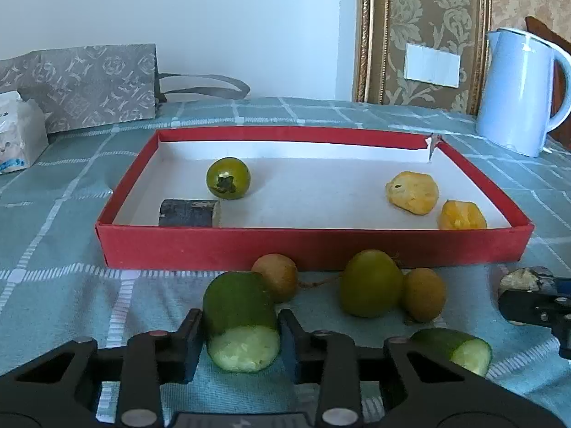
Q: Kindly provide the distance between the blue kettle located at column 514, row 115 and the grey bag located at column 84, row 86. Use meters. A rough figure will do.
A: 0.74 metres
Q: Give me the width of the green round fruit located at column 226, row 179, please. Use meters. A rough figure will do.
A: 0.03 metres
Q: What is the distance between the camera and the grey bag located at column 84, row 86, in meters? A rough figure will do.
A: 0.44 metres
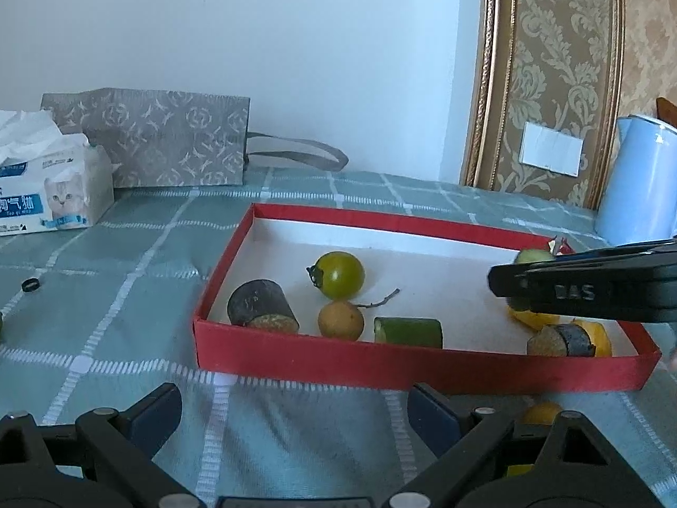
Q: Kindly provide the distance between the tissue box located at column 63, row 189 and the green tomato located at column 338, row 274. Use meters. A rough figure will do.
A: 0.29 metres
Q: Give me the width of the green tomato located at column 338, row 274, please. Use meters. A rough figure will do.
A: 0.03 metres
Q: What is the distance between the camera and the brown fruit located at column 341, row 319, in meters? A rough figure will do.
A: 0.22 metres
